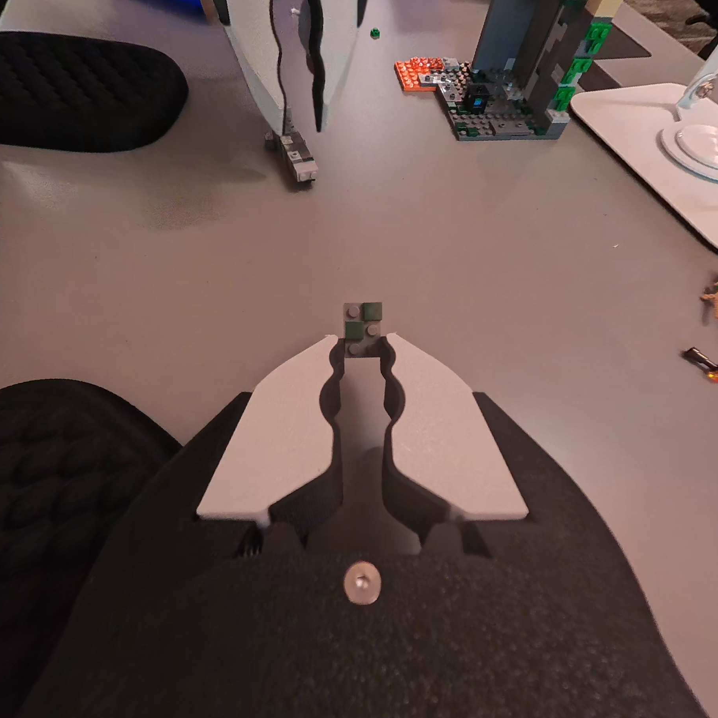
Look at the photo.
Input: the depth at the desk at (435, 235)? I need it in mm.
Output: 227 mm
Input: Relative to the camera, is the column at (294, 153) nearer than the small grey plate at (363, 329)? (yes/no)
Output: no
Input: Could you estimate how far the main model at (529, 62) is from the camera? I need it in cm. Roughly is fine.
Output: 29 cm
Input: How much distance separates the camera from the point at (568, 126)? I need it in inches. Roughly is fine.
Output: 12 in
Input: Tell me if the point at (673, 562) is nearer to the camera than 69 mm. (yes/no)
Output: no
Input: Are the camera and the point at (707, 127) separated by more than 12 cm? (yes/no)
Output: yes
